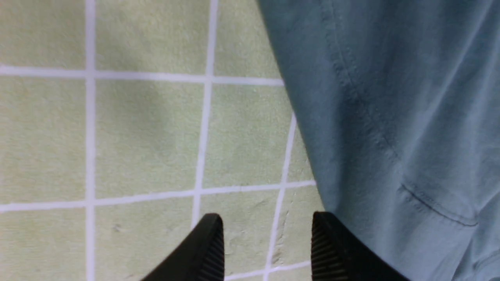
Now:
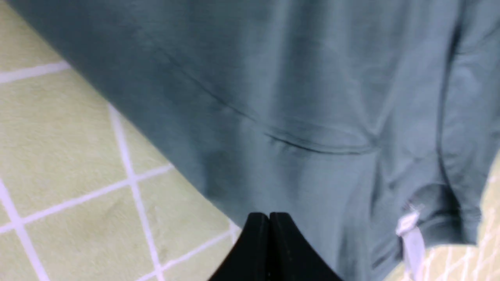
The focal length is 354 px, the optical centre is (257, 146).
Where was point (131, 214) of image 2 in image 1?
[270, 212]
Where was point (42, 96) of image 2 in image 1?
[256, 100]
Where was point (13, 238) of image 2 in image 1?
[189, 203]
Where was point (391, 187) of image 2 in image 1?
[474, 268]
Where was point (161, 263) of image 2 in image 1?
[272, 264]
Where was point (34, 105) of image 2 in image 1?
[248, 105]
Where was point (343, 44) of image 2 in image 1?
[479, 122]
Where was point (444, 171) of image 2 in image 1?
out of view
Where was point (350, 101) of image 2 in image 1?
[469, 173]
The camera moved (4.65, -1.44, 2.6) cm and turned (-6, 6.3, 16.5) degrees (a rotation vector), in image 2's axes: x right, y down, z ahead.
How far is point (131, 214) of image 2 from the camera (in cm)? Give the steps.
In image 1: (270, 212)
Lens distortion: small
Without the rotation = (270, 212) rotated by (6, -6.3, -16.5) degrees = (244, 174)
Parallax in x = 244 - 131 = 113 px
Pixels from centre = 244 - 257 = -13 px
Depth = (focal length * move right - pixels from centre * move ahead) / parallax = (354 * 4.65 - (-13) * 2.6) / 113 = (1646.1 - (-33.8)) / 113 = 1679.9 / 113 = 14.9 cm
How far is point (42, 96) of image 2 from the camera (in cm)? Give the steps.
In image 1: (256, 100)
Lens distortion: small
Without the rotation = (256, 100) rotated by (6, -6.3, -16.5) degrees = (198, 69)
Parallax in x = 198 - 42 = 156 px
Pixels from centre = 198 - 257 = -59 px
Depth = (focal length * move right - pixels from centre * move ahead) / parallax = (354 * 4.65 - (-59) * 2.6) / 156 = (1646.1 - (-153.4)) / 156 = 1799.5 / 156 = 11.5 cm
